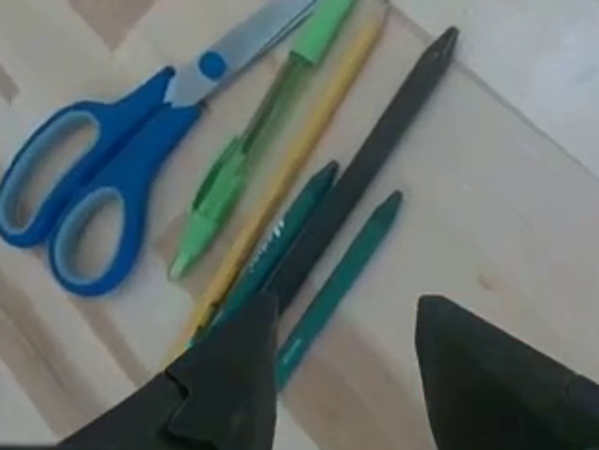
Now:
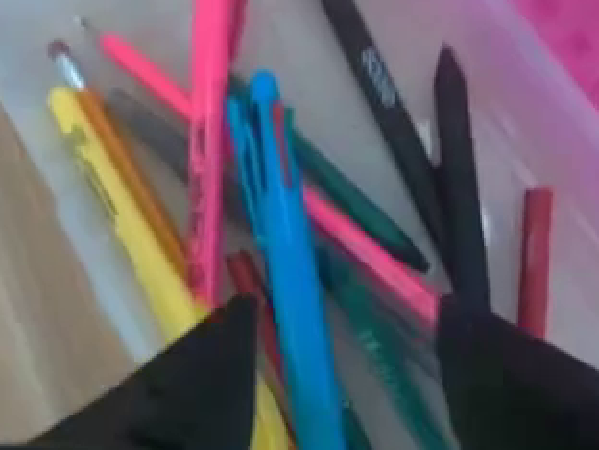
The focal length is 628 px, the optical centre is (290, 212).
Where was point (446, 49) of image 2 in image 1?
out of view
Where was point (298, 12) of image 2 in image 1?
out of view
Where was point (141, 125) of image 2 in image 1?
out of view
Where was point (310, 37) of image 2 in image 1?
out of view
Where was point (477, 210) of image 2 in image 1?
out of view
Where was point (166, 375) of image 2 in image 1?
on the gripper
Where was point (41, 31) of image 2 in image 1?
out of view
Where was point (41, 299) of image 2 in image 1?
out of view
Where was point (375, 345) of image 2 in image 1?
out of view
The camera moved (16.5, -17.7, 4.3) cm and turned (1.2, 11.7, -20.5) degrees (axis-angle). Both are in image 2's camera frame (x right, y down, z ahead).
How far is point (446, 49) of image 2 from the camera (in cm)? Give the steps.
Match in image 1: out of view, so can't triangulate
Estimated depth ≈ 19.6 cm
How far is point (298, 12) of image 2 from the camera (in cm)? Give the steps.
Match in image 1: out of view, so can't triangulate
Estimated depth ≈ 20.7 cm
